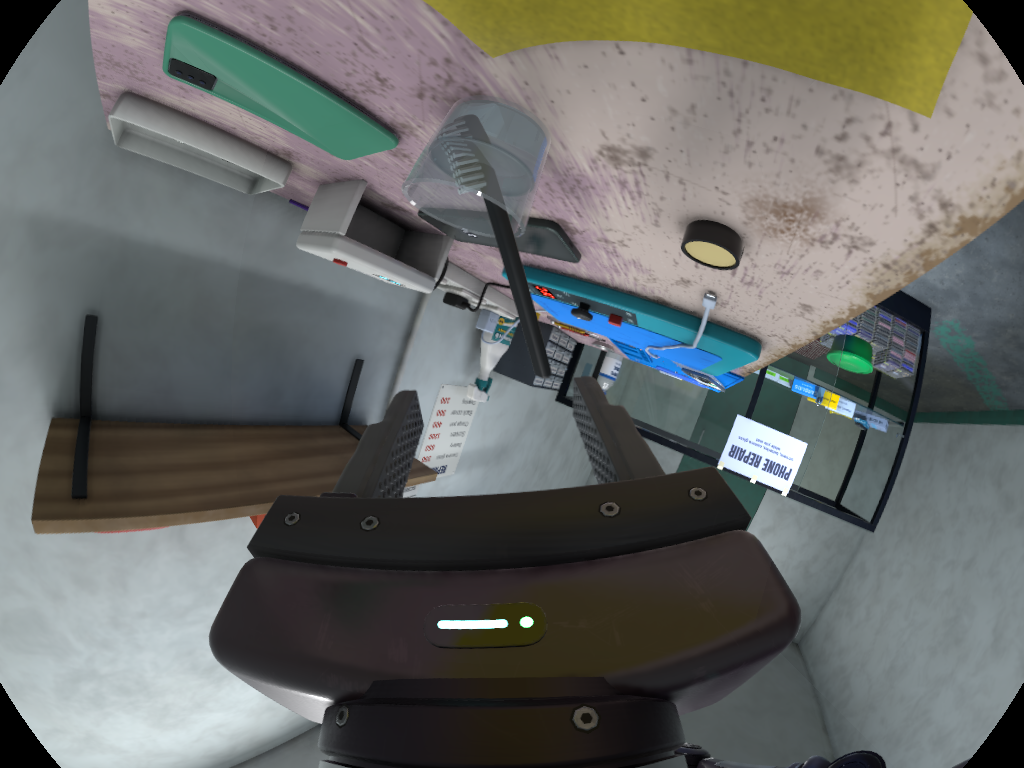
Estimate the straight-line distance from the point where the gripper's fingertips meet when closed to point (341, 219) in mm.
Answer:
240

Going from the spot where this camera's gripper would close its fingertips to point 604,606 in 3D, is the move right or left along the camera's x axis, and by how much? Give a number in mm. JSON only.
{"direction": "right", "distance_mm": 22}

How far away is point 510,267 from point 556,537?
0.445 feet

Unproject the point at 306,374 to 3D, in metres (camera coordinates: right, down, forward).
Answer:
(-0.366, -0.017, 0.564)

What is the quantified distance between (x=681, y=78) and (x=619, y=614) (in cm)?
14.3

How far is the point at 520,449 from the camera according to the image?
155.0 cm

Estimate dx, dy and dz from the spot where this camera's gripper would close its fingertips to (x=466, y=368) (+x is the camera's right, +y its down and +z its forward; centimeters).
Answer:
(-11.9, -5.2, 82.5)

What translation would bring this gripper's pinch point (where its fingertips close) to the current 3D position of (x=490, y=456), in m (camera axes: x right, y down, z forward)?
(-0.073, 0.263, 1.154)

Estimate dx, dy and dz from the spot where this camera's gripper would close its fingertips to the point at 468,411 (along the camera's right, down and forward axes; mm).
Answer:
(-124, 75, 909)

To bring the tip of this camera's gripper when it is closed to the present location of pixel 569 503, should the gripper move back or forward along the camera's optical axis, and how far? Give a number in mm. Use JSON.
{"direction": "back", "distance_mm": 92}

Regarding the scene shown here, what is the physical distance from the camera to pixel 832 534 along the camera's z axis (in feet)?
7.136

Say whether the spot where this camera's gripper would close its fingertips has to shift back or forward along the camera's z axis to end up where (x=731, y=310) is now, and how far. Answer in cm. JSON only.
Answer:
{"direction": "forward", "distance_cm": 11.3}

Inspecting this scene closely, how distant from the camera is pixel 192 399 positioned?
0.384 m

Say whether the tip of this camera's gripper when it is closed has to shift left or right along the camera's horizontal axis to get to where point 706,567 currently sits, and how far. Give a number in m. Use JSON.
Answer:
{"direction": "right", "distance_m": 0.041}

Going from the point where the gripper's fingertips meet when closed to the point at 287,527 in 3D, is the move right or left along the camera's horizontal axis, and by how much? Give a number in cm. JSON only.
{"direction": "left", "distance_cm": 4.4}

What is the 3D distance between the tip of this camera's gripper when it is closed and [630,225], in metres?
0.148

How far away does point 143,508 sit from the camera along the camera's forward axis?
0.662 ft

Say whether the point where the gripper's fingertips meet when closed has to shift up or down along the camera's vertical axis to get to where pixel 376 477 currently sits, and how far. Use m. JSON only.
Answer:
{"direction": "down", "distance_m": 0.020}

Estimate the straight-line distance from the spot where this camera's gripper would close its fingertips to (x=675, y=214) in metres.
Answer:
0.143

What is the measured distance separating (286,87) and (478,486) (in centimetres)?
132.6
